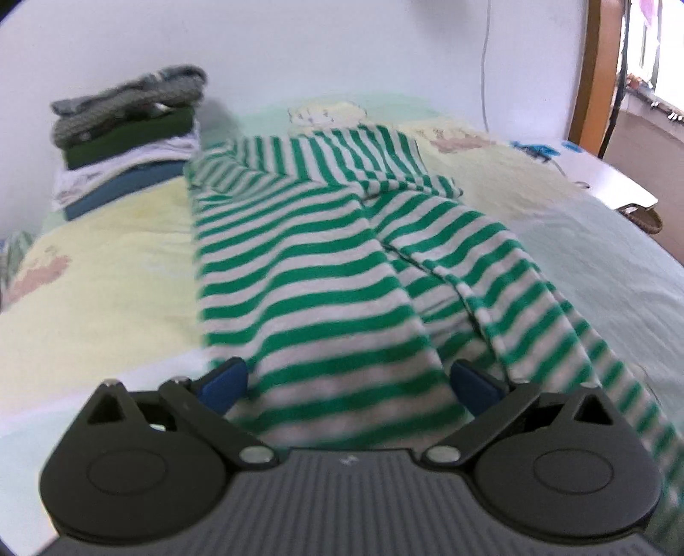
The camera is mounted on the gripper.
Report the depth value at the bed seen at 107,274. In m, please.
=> About 0.233 metres.
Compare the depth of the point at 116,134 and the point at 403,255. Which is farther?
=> The point at 116,134 sits farther back.
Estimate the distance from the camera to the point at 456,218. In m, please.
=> Close to 0.234 metres.
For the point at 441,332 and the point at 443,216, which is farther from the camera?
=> Probably the point at 443,216.
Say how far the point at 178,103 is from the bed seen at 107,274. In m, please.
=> Roughly 0.252 metres in a straight line.
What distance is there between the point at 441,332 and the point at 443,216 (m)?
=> 0.102 metres or so.
